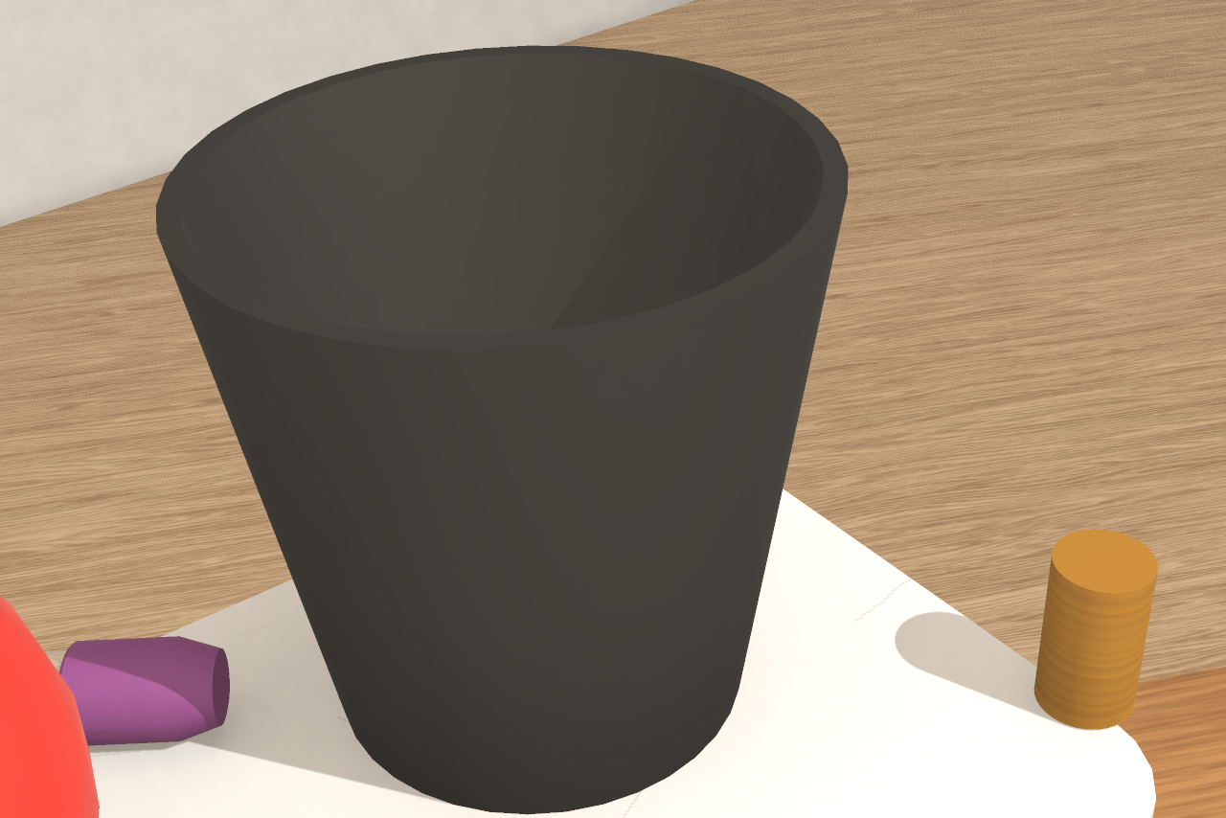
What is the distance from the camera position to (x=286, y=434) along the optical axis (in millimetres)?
200

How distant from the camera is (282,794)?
0.790ft

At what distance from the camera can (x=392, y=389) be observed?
0.610 ft

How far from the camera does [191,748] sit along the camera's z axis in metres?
0.249

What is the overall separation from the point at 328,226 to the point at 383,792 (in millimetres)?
81

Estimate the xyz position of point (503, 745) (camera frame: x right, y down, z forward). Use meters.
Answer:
(-0.014, 0.044, 0.226)

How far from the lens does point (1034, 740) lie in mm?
244

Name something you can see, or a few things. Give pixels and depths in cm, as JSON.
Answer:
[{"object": "cup", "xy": [523, 475], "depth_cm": 19.3}, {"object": "plug", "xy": [146, 688], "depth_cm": 24.2}]

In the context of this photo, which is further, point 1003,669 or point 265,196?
point 1003,669

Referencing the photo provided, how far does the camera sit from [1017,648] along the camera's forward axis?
206.6 centimetres

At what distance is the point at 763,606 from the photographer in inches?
10.68

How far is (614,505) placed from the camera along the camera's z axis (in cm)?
19.9

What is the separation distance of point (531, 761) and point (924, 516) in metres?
2.110

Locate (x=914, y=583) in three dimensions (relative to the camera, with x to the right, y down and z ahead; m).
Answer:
(0.048, 0.028, 0.275)

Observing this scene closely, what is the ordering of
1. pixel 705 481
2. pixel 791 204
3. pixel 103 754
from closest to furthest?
pixel 705 481
pixel 791 204
pixel 103 754

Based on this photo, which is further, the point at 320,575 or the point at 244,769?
the point at 244,769

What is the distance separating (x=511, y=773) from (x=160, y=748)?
0.056 m

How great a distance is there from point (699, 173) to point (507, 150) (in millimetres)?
30
